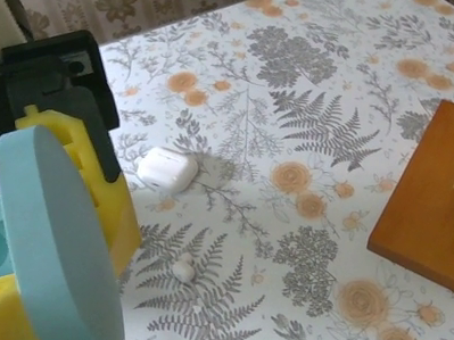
Am I to the right of the closed white case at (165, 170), meaning I should slide left?
yes
Find the distance between the closed white case and the camera.
~460mm
